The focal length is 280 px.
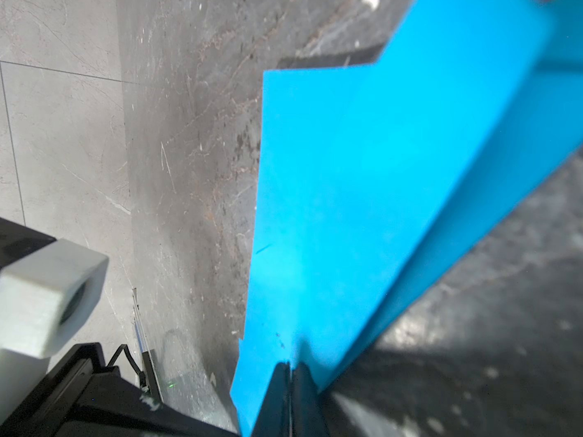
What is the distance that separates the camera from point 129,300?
68.0 centimetres

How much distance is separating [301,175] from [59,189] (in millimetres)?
666

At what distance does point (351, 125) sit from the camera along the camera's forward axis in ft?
0.23

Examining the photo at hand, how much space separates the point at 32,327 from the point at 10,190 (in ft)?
2.02

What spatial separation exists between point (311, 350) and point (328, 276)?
26mm

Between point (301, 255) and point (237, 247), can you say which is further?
point (237, 247)

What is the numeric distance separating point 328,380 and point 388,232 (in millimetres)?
49

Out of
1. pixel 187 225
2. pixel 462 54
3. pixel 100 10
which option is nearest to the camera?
pixel 462 54

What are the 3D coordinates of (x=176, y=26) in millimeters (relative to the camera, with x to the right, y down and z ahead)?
(-77, -121, 187)

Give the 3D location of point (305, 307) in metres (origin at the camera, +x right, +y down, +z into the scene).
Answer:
(0.004, 0.027, 0.091)

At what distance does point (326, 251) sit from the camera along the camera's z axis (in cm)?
8.1

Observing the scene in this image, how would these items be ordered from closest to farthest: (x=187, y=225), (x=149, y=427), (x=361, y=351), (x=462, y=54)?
(x=462, y=54)
(x=361, y=351)
(x=149, y=427)
(x=187, y=225)

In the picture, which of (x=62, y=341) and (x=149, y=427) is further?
(x=149, y=427)

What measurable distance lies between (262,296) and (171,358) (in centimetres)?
25.2

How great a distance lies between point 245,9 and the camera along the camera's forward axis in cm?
10.9

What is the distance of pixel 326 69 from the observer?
7.5 centimetres

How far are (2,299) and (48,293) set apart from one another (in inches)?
0.51

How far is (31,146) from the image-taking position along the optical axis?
1.713 ft

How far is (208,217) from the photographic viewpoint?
0.17 meters

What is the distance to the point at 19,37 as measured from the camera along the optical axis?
48.3 centimetres

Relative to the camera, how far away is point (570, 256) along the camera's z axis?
1.54 inches

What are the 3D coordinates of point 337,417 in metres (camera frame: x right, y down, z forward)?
(0.014, 0.056, 0.084)

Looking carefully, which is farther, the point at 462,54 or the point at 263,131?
the point at 263,131
